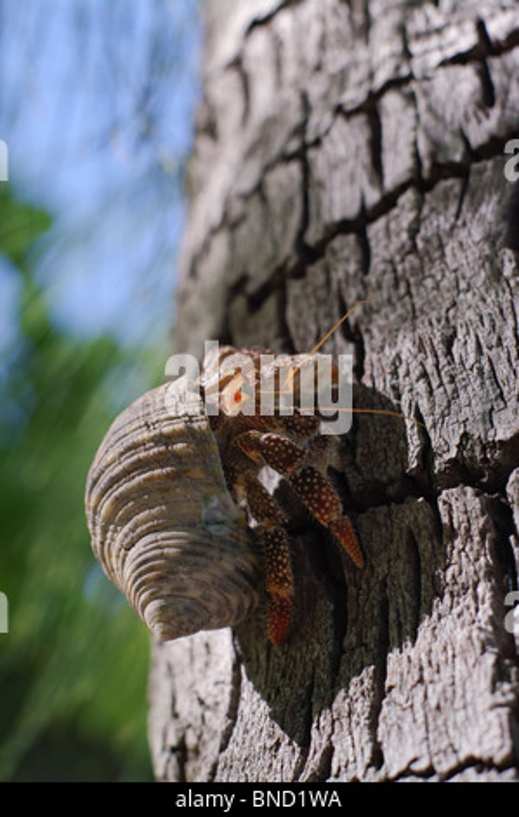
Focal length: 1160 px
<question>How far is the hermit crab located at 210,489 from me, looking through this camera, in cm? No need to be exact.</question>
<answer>20 cm</answer>
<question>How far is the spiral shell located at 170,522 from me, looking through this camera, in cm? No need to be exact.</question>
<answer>20 cm</answer>
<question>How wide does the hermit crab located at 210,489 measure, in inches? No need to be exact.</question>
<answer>2 in</answer>
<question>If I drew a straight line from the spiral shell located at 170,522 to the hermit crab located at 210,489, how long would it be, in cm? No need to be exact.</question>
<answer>1 cm</answer>
